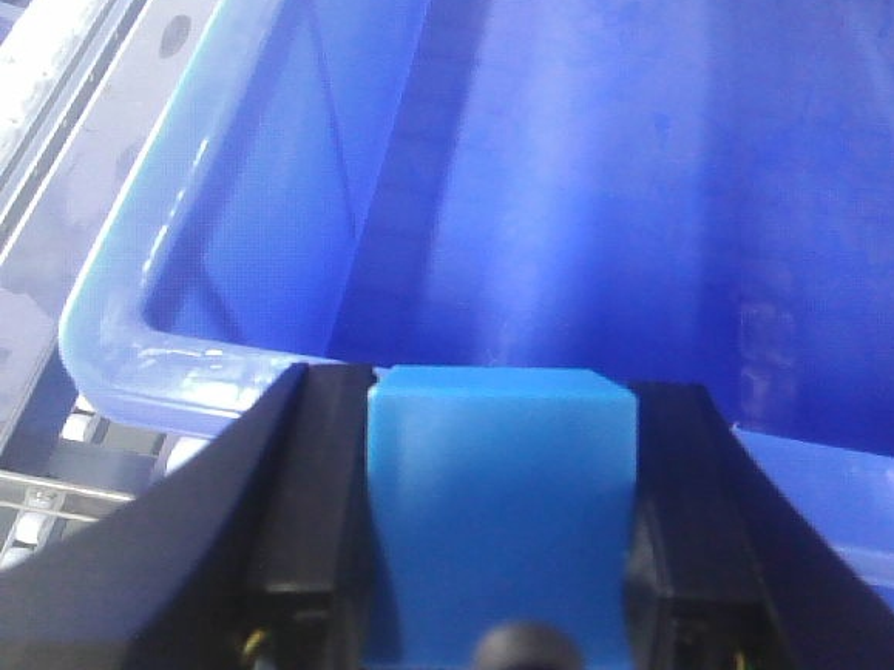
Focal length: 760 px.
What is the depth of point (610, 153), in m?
0.418
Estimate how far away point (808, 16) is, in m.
0.492
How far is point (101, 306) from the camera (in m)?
0.170
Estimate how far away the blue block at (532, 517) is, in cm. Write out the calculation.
Actual size ≈ 3.1 cm
Endpoints: (373, 516), (628, 518)
Size in the image = √((628 - 373)² + (518 - 516)²) = 255 px
Depth = focal length × actual size / size in the image = 760 × 3.1 / 255 = 9.2 cm
